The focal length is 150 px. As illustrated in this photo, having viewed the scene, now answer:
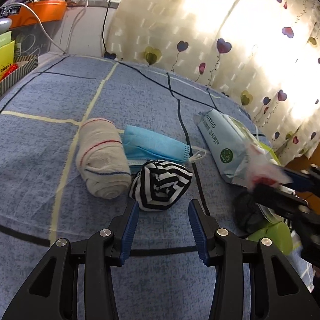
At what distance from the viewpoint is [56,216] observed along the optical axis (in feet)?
0.354

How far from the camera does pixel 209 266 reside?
6.3cm

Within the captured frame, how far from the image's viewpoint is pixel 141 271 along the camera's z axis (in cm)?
10.8

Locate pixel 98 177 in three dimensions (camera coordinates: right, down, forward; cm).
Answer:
(-5.0, 1.4, 11.5)

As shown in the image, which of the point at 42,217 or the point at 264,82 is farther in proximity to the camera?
the point at 264,82

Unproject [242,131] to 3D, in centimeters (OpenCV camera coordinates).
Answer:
(14.1, -5.0, 22.7)

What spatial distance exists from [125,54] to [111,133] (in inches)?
17.33

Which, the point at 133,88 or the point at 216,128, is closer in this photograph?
the point at 216,128

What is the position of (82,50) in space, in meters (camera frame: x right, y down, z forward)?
(-0.291, -0.414, 0.400)

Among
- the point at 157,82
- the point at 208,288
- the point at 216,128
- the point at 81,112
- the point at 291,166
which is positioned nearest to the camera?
the point at 208,288

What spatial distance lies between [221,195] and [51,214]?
0.703 feet

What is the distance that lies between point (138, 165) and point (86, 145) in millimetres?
62

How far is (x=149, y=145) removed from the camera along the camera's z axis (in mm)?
172

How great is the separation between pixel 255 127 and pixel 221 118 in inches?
12.22

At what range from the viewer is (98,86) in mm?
262

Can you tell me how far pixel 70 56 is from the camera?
324 millimetres

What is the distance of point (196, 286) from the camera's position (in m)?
0.111

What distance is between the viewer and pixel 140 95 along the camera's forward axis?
294 mm

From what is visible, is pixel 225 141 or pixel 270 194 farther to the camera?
pixel 225 141

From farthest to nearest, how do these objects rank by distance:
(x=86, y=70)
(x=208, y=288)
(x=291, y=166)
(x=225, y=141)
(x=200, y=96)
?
1. (x=291, y=166)
2. (x=200, y=96)
3. (x=86, y=70)
4. (x=225, y=141)
5. (x=208, y=288)

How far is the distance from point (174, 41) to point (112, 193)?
1.667 ft

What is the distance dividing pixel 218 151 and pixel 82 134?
0.202m

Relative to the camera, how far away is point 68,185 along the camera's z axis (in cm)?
13.0
